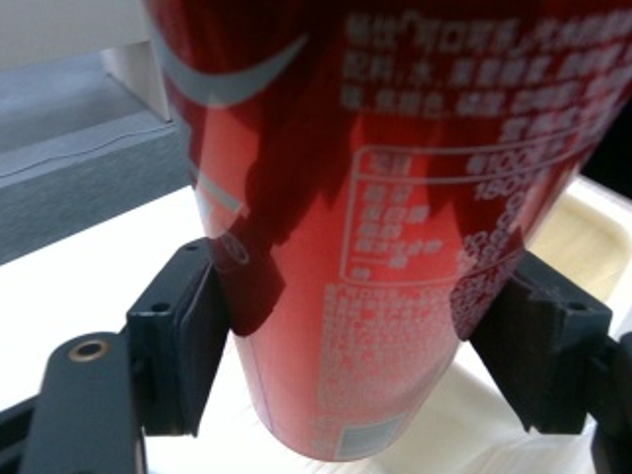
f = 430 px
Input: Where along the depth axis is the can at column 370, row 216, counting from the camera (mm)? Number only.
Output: 52
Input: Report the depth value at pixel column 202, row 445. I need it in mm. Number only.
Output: 272
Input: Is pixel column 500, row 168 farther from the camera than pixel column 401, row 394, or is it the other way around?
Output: pixel column 401, row 394
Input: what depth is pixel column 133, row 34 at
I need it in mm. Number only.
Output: 1446
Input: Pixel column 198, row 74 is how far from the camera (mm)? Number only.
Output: 47
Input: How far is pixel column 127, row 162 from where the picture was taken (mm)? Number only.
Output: 1474
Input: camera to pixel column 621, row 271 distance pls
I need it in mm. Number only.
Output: 228
